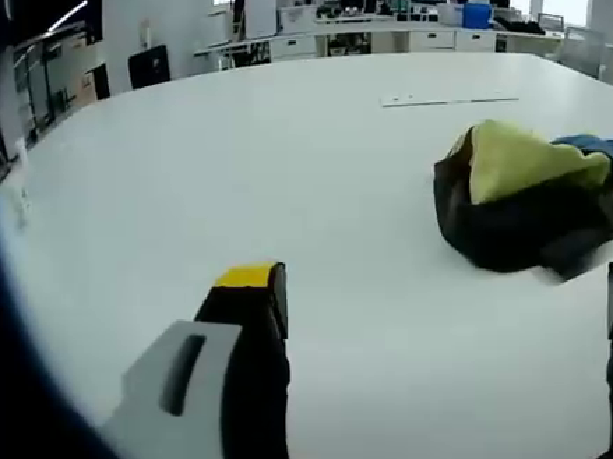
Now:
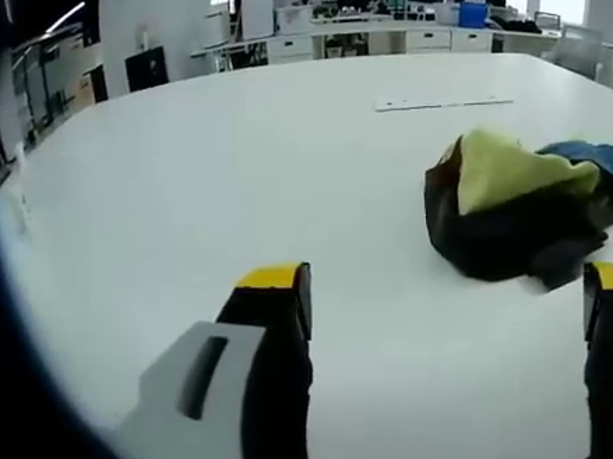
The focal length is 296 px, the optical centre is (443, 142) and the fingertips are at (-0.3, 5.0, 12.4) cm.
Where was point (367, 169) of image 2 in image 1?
[374, 163]
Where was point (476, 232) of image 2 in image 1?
[489, 222]
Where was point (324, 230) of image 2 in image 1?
[328, 224]
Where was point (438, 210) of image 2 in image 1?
[449, 201]
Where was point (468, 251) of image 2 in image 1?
[479, 242]
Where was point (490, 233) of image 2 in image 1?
[502, 224]
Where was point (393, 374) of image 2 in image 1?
[400, 366]
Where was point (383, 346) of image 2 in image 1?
[390, 338]
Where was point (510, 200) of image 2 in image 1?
[522, 190]
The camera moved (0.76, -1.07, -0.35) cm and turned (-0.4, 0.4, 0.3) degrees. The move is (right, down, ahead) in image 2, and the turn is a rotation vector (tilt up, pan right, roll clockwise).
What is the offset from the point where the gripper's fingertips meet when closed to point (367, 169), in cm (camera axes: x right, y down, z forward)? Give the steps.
In image 1: (374, 163)
Lens distortion: small
With the camera's turn undone = (374, 163) rotated by (0.4, -0.4, -0.3) degrees = (372, 161)
Shift in y = 161 − 169 = -8 px, too small to triangulate
Depth by eye ≈ 36.6 cm
Right of the camera = (x − centre x) × depth ÷ focal length = (367 − 443) × 36.6 ÷ 296 = -9.4 cm
Down from the camera = (y − centre y) × depth ÷ focal length = (169 − 142) × 36.6 ÷ 296 = 3.3 cm
From the fingertips = (right, down, depth) − fingertips = (-9.4, 3.3, 36.6) − (-0.3, 5.0, 12.4) = (-9.1, -1.7, 24.2) cm
If I closed now, would that point be between the fingertips? no
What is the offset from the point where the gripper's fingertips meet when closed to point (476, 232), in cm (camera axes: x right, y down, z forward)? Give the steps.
In image 1: (489, 222)
Lens distortion: small
With the camera's turn undone = (489, 222) rotated by (0.4, -0.4, -0.3) degrees = (487, 219)
Shift in y = 219 − 232 = -13 px
Pixels from centre = 219 − 142 = 77 px
Depth = (focal length × move down − pixels from centre × move ahead) ÷ shift = (296 × (-1.07) − 77 × (-0.35)) ÷ (-13) = (-316.72 − (-26.95)) ÷ (-13) = -289.77 ÷ (-13) = 22.3 cm
Right of the camera ≈ 2.6 cm
Down from the camera ≈ 7.0 cm
From the fingertips = (right, down, depth) − fingertips = (2.6, 7.0, 22.3) − (-0.3, 5.0, 12.4) = (2.9, 2.0, 9.9) cm
If I closed now, would that point be between the fingertips? no
